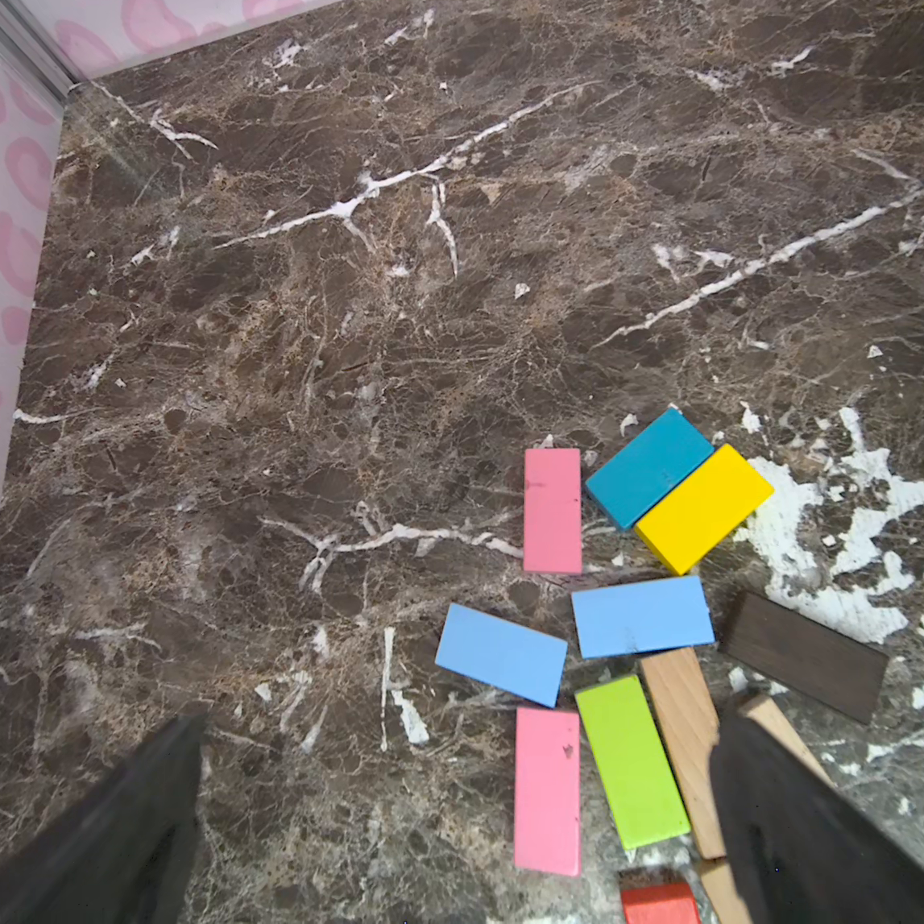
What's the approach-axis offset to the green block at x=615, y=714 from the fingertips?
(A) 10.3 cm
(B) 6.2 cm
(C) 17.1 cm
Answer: (A) 10.3 cm
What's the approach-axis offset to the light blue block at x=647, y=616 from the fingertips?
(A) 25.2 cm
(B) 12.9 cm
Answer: (B) 12.9 cm
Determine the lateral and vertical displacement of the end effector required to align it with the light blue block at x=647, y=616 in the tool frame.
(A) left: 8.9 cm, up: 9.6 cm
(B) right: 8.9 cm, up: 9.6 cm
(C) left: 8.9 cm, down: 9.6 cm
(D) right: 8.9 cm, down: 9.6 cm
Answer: (D) right: 8.9 cm, down: 9.6 cm
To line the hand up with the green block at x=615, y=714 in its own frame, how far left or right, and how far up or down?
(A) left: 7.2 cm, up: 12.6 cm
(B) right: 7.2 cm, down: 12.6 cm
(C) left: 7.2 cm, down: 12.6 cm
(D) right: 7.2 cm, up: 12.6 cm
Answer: (B) right: 7.2 cm, down: 12.6 cm
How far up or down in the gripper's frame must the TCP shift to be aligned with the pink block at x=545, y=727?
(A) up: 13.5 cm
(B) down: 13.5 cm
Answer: (B) down: 13.5 cm
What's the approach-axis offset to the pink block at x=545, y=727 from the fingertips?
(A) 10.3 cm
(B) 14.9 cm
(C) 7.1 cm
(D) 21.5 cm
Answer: (A) 10.3 cm
